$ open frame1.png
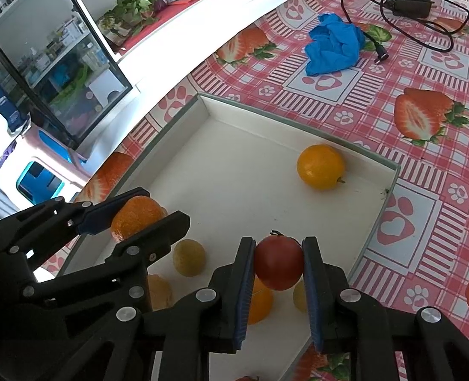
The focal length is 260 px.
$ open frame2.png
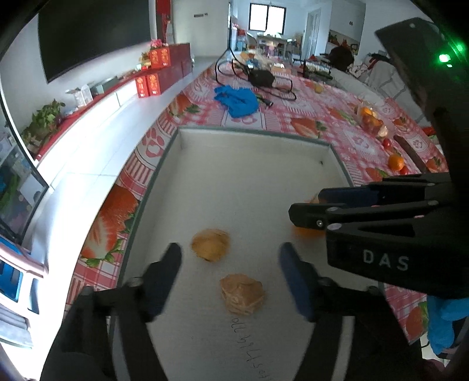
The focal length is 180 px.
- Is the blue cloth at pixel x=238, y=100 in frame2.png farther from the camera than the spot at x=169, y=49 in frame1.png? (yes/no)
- no
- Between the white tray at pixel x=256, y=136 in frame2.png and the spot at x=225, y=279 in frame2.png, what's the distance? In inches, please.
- about 6.7 in
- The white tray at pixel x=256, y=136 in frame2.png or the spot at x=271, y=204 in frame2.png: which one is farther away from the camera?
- the white tray at pixel x=256, y=136 in frame2.png
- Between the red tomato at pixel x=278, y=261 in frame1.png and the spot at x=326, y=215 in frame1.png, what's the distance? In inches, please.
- about 3.9 in
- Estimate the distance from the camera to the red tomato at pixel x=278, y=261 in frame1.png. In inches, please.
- about 4.1 in
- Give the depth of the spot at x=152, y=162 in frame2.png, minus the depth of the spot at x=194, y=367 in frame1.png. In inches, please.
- 6.1 in
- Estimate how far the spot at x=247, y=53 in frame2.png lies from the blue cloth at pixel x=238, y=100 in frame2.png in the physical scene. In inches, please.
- about 34.4 in
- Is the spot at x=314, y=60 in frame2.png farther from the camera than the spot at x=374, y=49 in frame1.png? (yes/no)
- yes
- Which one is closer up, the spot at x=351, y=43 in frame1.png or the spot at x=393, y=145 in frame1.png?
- the spot at x=393, y=145 in frame1.png
